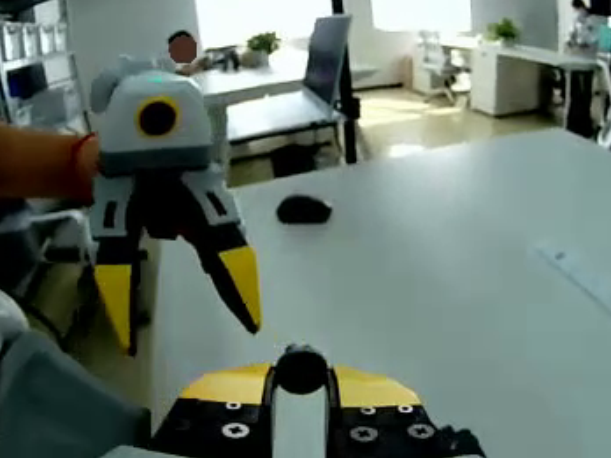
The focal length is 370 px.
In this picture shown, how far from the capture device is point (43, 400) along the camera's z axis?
251 mm

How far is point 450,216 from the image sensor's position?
0.635 m

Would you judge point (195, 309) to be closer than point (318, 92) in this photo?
Yes

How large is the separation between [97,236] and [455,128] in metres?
3.737

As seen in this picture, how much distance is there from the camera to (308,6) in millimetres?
3893

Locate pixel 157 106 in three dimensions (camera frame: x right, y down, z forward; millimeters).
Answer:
(-92, -75, 209)

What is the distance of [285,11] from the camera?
12.698 feet

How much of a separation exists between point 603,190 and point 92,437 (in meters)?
0.987

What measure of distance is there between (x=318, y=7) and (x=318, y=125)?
3900 millimetres

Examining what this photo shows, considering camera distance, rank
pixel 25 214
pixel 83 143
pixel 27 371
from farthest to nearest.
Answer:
pixel 25 214, pixel 83 143, pixel 27 371

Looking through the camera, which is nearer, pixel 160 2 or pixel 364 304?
pixel 364 304

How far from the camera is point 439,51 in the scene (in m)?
4.007

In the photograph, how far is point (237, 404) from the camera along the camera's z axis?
0.082 meters

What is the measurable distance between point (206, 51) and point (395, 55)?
2559 mm

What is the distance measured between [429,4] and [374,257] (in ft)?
16.753

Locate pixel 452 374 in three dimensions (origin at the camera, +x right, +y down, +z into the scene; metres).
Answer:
(0.160, 0.162, 0.366)

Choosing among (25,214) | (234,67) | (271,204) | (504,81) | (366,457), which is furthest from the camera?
(504,81)

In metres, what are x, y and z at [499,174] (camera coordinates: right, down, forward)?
(0.439, -0.113, 0.756)

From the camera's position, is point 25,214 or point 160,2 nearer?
point 25,214

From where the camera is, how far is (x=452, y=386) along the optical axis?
0.353 metres

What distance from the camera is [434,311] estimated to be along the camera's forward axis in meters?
0.452

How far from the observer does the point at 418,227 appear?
62.0cm

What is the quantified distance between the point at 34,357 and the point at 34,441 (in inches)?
3.14
